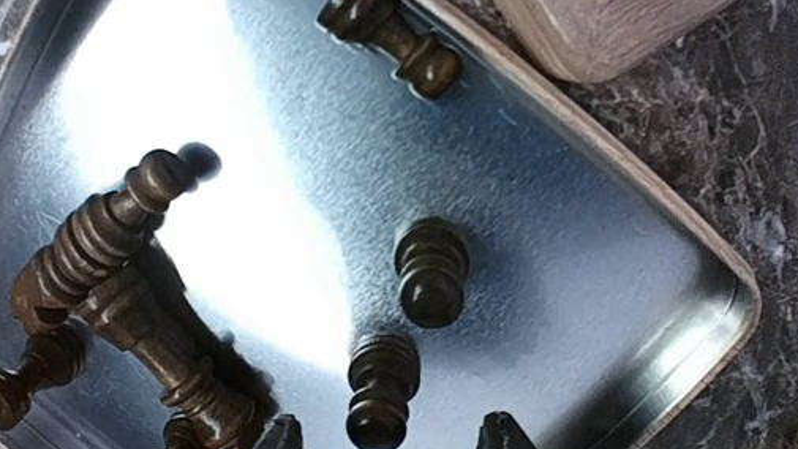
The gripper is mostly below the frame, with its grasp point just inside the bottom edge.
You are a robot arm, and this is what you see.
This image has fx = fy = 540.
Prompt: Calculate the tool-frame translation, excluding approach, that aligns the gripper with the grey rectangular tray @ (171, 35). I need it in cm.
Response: 4.8 left / 6.6 up

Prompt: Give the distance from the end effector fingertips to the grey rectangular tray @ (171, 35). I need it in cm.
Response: 9.4

